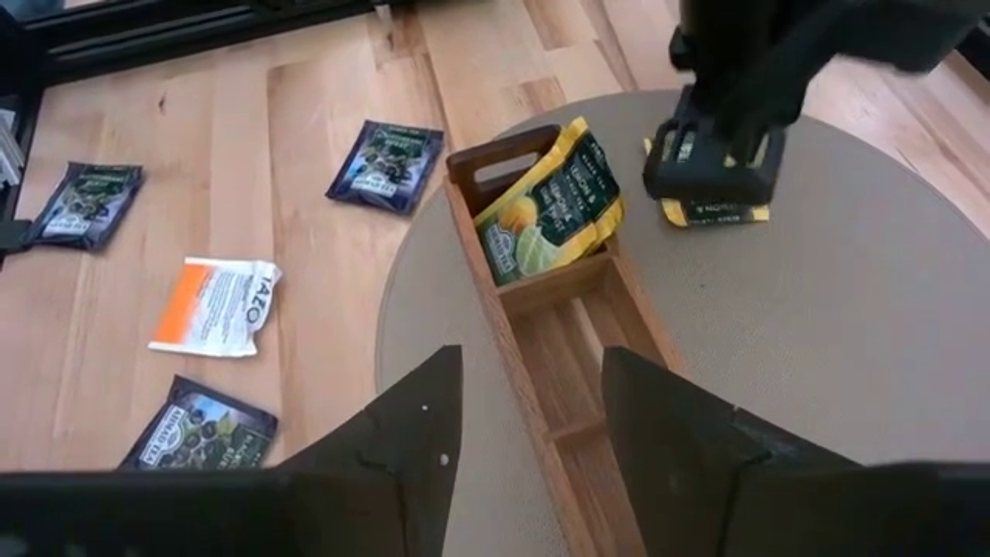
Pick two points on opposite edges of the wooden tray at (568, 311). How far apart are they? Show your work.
True size ≈ 7.8 cm
Opposite edges: (506, 369), (655, 317)
Size in the image = sqrt((655 - 506)^2 + (369 - 317)^2) = 158 px
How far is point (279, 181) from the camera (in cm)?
37.1
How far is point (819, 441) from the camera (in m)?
0.26
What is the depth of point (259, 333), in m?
0.32
